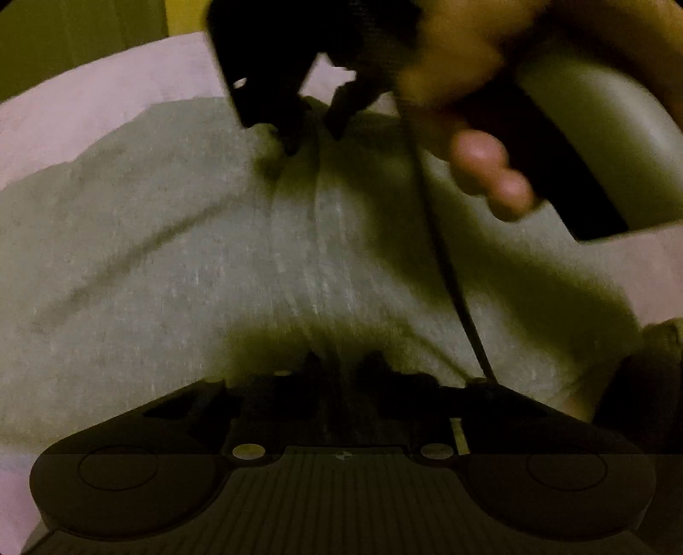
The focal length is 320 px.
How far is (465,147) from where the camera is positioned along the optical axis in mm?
95

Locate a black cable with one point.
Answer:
(444,256)

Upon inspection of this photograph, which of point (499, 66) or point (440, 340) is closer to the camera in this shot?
point (499, 66)

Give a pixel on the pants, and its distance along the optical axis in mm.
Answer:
[171,256], 157 mm

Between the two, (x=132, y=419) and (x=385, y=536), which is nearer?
(x=385, y=536)

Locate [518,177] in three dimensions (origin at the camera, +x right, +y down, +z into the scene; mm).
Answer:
(60, -41, 97)

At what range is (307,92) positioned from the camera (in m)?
0.256

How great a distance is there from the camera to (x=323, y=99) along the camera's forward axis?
0.254 meters

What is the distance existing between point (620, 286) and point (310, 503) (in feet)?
1.079

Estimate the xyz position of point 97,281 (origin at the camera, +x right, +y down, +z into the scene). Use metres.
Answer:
(-0.142, -0.007, 0.140)

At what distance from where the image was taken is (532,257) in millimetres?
210

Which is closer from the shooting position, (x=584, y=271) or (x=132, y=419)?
(x=132, y=419)

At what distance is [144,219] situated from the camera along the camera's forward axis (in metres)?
0.162

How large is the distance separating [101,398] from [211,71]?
319mm

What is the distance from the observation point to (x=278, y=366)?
149mm

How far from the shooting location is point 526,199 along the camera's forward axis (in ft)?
0.324

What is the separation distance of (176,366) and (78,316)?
0.231 ft

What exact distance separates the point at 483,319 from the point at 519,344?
0.030 metres

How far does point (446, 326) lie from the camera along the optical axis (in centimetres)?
17.5
